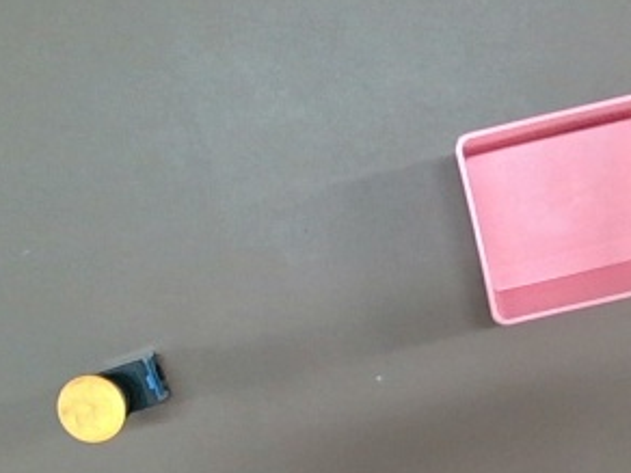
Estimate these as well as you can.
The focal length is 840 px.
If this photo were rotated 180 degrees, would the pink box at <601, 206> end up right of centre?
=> no
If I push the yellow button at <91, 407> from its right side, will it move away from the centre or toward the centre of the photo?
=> away from the centre
